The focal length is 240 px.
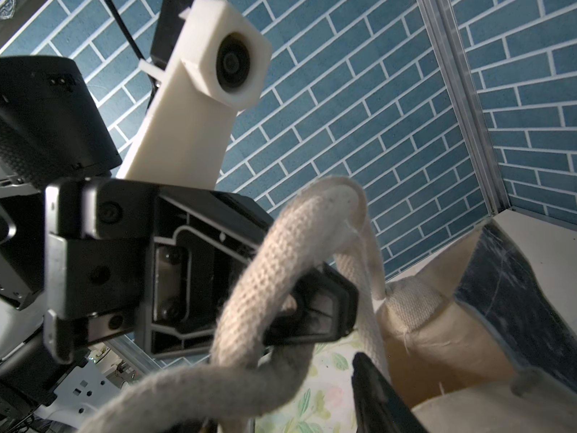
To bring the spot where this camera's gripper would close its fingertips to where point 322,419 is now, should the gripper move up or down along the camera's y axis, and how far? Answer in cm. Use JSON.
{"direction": "down", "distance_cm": 28.8}

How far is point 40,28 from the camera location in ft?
1.50

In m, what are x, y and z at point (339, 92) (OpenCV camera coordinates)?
(0.110, -0.246, 0.533)

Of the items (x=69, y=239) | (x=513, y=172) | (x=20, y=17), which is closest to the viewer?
(x=69, y=239)

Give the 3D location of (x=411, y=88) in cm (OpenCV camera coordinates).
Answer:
(26.5, -25.8, 54.4)

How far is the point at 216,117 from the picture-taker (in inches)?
4.15

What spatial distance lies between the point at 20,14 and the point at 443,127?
0.86 m

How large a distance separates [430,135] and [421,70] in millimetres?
132

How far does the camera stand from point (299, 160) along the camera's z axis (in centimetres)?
56.5

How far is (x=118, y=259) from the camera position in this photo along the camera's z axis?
81 millimetres

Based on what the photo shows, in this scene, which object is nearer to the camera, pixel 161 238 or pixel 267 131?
pixel 161 238

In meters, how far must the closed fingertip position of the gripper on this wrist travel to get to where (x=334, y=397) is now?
0.45

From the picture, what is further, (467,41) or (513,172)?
(513,172)

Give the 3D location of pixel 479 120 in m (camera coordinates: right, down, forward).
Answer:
(0.415, -0.195, 0.548)

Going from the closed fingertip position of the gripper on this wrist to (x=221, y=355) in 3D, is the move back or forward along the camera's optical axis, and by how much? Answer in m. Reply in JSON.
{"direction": "back", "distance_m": 0.032}

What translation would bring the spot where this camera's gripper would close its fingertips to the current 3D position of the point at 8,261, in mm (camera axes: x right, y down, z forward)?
(-155, -31, 41)

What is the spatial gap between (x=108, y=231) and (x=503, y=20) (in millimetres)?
604

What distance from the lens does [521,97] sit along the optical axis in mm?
450

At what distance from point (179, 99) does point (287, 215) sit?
0.207 ft

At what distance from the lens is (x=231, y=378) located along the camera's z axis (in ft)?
0.19

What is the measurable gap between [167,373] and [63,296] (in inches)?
1.71

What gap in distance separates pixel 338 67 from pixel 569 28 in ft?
1.07

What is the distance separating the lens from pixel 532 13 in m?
0.37

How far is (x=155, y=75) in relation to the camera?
8.9 cm

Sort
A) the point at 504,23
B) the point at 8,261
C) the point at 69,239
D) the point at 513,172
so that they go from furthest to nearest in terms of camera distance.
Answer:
1. the point at 513,172
2. the point at 504,23
3. the point at 8,261
4. the point at 69,239

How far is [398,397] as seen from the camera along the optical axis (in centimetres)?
7.0
